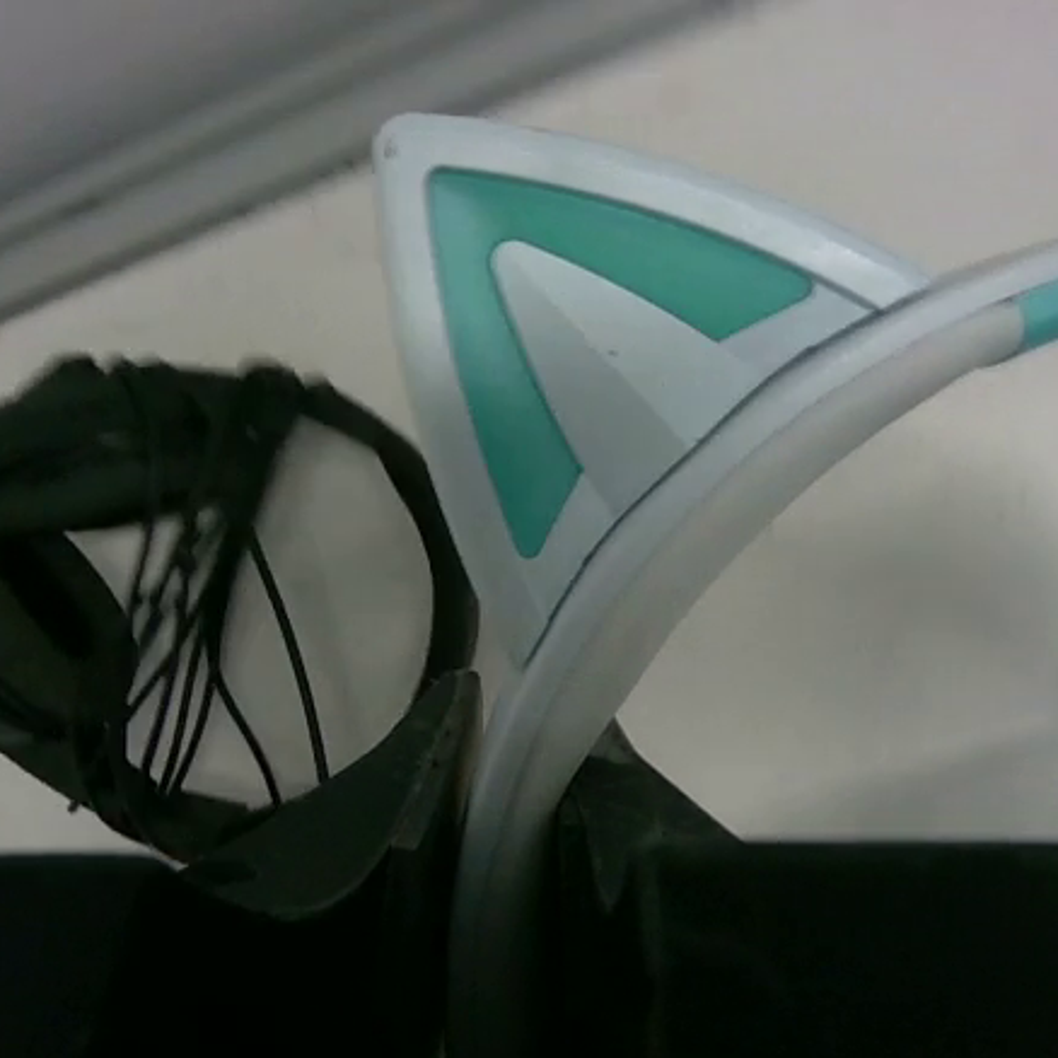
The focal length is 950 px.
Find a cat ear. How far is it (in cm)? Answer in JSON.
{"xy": [597, 300], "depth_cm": 9.5}
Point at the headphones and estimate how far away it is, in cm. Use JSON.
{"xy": [1, 614], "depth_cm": 27.8}
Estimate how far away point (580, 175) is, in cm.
9.3
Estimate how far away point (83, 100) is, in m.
0.37
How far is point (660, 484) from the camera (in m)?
0.09
